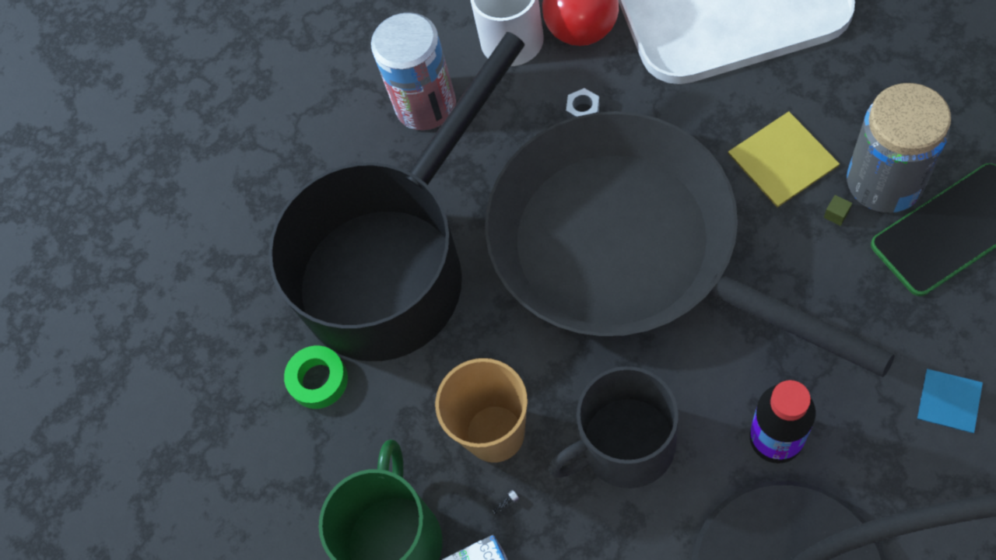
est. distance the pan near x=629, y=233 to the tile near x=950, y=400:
0.332 meters
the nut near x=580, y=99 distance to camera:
1.179 meters
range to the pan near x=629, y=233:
1.114 meters
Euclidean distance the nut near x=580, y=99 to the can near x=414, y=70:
0.189 meters
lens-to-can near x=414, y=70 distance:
1.093 meters
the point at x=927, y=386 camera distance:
1.018 meters
